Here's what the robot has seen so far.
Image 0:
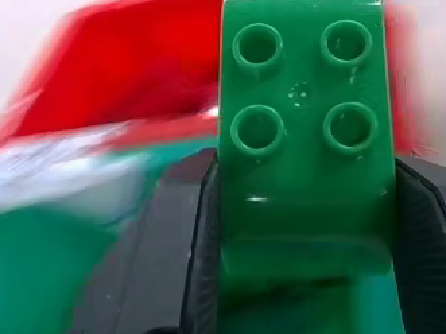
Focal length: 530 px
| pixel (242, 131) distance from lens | 9.1 centimetres. |
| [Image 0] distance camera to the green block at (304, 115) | 8.9 centimetres. |
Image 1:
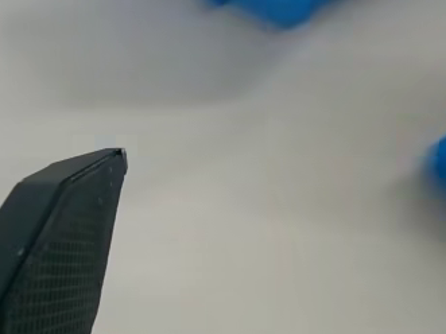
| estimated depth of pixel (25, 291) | 6.5 centimetres. |
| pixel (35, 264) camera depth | 6.7 centimetres. |
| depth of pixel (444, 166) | 17.4 centimetres. |
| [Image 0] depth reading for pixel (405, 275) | 8.2 centimetres. |
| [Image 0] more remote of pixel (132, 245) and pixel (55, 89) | Pixel (55, 89). |
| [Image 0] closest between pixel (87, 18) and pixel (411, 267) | Pixel (411, 267). |
